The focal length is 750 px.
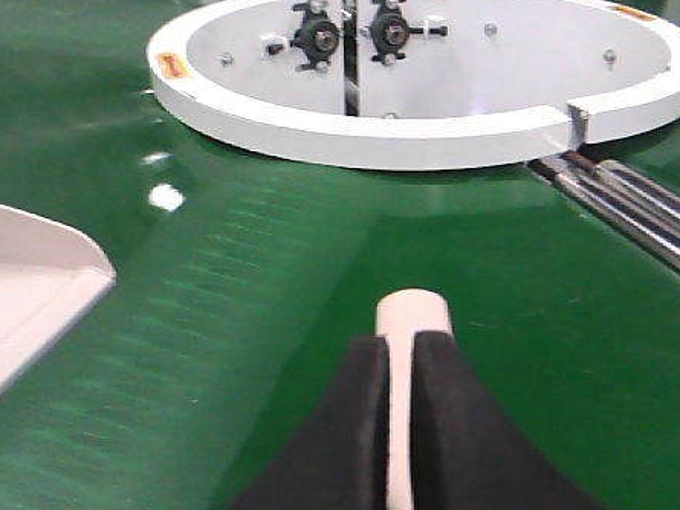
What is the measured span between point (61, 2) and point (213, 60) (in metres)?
0.360

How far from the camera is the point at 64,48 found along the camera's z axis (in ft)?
3.150

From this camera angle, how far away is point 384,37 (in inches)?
43.69

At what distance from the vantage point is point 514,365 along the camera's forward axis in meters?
0.442

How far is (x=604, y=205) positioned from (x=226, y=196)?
30.9 centimetres

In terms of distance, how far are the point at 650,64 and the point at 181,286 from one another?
0.654 meters

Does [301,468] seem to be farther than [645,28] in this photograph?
No

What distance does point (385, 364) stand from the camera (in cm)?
11.0

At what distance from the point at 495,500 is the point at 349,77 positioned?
1.114 metres

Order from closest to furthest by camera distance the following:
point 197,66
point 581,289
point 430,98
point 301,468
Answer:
point 301,468 < point 581,289 < point 197,66 < point 430,98

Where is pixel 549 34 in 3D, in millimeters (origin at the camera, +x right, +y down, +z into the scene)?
(306, -323, 1066)

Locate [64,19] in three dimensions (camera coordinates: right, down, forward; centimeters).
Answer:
(-38.2, -33.1, 106.9)

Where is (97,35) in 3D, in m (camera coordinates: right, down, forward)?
(-0.318, -0.289, 1.004)

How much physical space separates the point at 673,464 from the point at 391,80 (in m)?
0.874

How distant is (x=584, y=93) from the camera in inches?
40.51

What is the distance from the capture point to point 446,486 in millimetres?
77

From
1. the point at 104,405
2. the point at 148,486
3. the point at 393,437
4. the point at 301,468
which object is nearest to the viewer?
the point at 301,468

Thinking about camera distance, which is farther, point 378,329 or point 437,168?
point 437,168

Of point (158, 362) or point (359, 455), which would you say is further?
point (158, 362)

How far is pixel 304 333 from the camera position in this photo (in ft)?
1.556

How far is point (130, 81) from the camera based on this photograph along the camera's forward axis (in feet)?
2.792

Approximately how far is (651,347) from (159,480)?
0.943ft

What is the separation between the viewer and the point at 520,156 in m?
0.653
